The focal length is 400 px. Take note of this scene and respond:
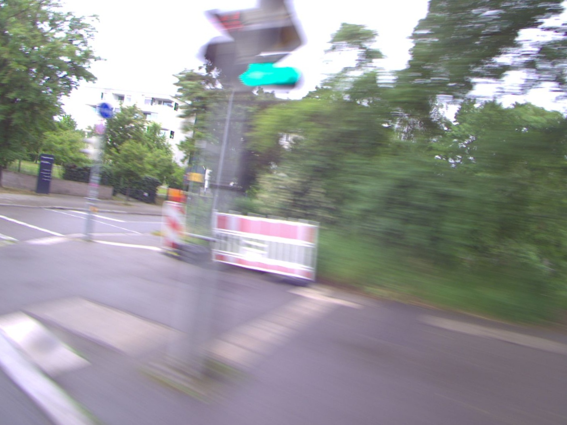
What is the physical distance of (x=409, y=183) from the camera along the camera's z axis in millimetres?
7200

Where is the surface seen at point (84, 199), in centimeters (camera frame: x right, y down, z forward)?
(-1280, -80, 2559)

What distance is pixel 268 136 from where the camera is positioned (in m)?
11.6

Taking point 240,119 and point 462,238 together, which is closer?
point 240,119

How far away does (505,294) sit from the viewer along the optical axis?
243 inches

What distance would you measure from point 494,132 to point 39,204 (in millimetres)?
20598

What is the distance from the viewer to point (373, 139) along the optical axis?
382 inches

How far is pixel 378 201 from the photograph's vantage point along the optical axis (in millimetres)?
6904

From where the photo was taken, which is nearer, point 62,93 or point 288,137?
point 288,137

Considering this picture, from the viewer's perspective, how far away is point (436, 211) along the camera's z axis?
21.4 ft

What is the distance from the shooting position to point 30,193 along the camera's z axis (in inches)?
914

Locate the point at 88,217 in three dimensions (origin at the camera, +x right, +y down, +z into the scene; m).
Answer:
(-9.00, 0.20, 18.34)

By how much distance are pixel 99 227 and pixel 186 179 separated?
18.1 m

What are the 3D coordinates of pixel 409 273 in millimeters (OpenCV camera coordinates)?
(2225, 1029, 7034)

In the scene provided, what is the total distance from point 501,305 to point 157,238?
1113 centimetres

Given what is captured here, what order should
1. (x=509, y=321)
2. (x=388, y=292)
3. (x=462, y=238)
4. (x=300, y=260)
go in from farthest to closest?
(x=300, y=260) → (x=388, y=292) → (x=462, y=238) → (x=509, y=321)

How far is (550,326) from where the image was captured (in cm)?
569

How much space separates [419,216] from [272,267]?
275 centimetres

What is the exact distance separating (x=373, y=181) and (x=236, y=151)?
512cm

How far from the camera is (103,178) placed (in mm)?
30195

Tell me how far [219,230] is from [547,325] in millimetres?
5195

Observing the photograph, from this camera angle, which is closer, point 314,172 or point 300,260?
point 300,260

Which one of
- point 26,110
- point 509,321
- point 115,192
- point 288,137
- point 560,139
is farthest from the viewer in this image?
point 115,192
